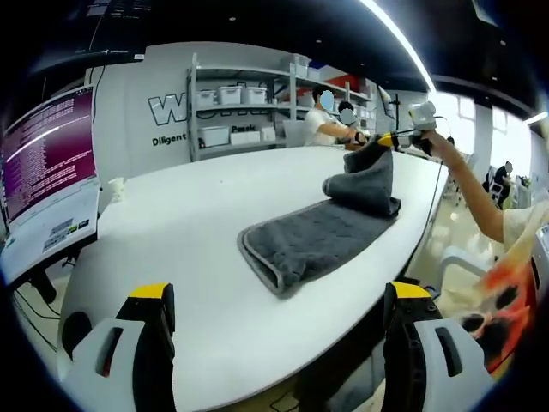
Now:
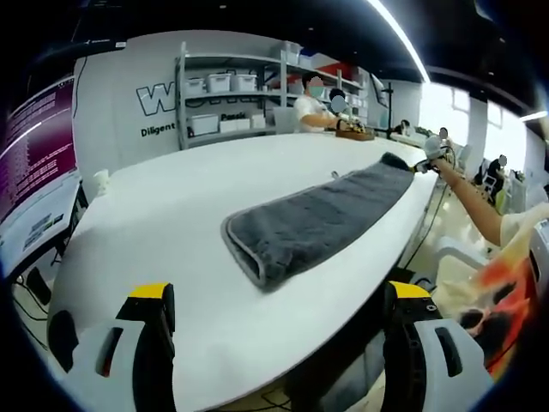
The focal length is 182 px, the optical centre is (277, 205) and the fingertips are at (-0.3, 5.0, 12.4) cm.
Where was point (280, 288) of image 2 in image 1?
[295, 295]
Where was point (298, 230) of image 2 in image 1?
[310, 242]
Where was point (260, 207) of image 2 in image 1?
[274, 221]
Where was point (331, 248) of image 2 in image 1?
[340, 259]
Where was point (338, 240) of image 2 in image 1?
[346, 252]
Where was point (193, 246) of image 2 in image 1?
[211, 257]
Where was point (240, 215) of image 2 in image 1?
[255, 229]
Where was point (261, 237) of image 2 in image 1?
[276, 249]
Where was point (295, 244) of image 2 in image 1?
[308, 255]
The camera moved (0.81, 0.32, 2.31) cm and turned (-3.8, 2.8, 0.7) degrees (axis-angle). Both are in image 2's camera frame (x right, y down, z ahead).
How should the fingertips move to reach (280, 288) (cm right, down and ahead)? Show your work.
Match in image 1: (295, 295)
Lens distortion: small
Corrected for the turn = (295, 295) rotated by (3.8, -2.8, -0.7) degrees = (287, 280)
Parallax in y = 280 - 288 = -8 px, too small to triangulate
Depth by eye ~ 19.3 cm
Right of the camera ~ 0.4 cm
Down from the camera ~ 9.5 cm
Offset = (right, down, depth) - fingertips = (0.4, 9.5, 19.3) - (-0.3, 5.0, 12.4) = (0.7, 4.5, 6.9) cm
Between the fingers? no
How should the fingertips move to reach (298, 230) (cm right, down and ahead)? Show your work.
Match in image 1: (310, 242)
Lens distortion: small
Corrected for the turn = (310, 242) rotated by (3.8, -2.8, -0.7) degrees = (301, 229)
Parallax in x = 301 - 298 = 3 px, too small to triangulate
Depth by eye ~ 27.8 cm
Right of the camera = (x - centre x) * depth / focal length = (298 - 277) * 27.8 / 182 = 3.2 cm
Down from the camera = (y - centre y) * depth / focal length = (230 - 205) * 27.8 / 182 = 3.8 cm
Offset = (right, down, depth) - fingertips = (3.2, 3.8, 27.8) - (-0.3, 5.0, 12.4) = (3.5, -1.2, 15.4) cm
Between the fingers? no
